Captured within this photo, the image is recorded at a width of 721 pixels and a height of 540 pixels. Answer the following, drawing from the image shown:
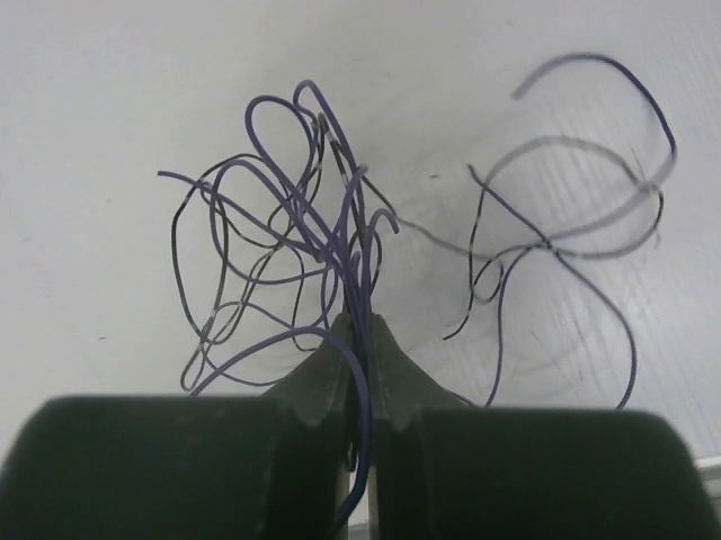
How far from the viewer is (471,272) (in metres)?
0.24

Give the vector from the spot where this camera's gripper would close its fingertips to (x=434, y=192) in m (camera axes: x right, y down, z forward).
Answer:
(0.041, -0.059, 0.094)

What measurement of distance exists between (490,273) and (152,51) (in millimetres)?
249

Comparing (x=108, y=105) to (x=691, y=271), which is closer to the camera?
(x=691, y=271)

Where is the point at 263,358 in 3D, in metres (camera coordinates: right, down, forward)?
(-0.065, 0.059, 0.287)

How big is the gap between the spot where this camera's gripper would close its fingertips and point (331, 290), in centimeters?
11.4

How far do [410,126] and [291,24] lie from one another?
92 mm

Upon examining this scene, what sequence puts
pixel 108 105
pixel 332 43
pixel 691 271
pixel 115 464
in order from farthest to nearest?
pixel 108 105
pixel 332 43
pixel 691 271
pixel 115 464

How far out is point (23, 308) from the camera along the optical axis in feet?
1.11

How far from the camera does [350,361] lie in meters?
0.10

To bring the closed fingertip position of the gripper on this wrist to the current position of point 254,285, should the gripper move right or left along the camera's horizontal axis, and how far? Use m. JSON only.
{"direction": "left", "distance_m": 0.067}

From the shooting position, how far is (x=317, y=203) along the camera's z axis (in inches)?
10.08

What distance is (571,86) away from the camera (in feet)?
0.72

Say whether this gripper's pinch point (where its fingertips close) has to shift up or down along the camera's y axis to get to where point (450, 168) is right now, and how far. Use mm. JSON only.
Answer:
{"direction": "up", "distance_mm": 72}

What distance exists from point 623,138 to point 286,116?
17.9cm

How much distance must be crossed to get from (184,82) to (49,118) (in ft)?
0.37

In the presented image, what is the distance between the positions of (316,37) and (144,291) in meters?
0.20

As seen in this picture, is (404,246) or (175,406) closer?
(175,406)

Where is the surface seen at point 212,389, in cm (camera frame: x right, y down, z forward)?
(-10.3, 8.3, 30.1)

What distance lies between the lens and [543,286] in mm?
235

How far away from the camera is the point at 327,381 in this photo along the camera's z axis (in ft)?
0.29

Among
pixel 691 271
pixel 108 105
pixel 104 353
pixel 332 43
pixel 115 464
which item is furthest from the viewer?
pixel 104 353

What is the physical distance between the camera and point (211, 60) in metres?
0.27

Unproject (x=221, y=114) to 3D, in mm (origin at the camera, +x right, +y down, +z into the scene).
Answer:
(-87, -95, 271)

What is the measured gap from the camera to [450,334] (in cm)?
25.2

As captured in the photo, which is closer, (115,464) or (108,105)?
(115,464)

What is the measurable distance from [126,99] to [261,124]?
100 millimetres
